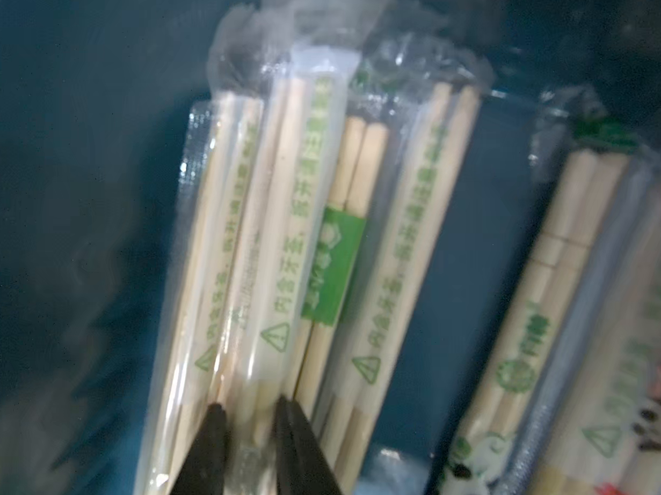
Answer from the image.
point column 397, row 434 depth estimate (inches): 4.2
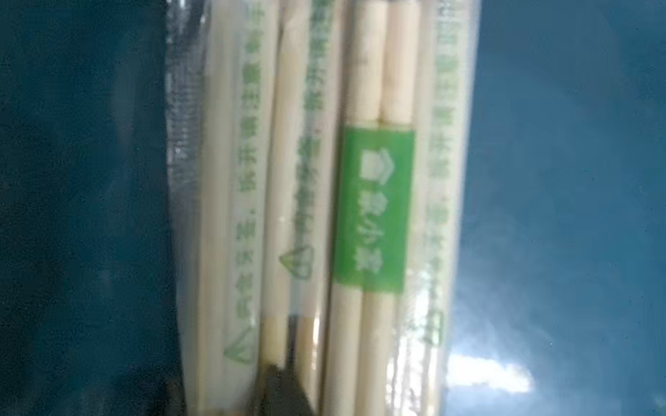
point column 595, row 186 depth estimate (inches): 4.0
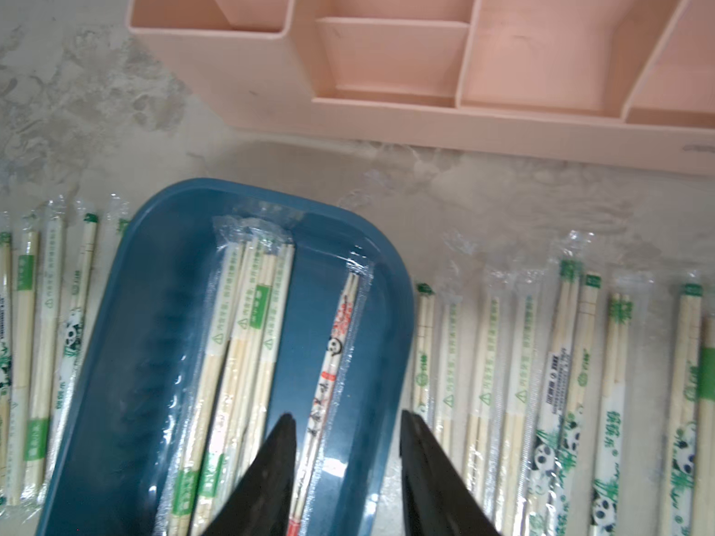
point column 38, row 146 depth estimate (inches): 10.3
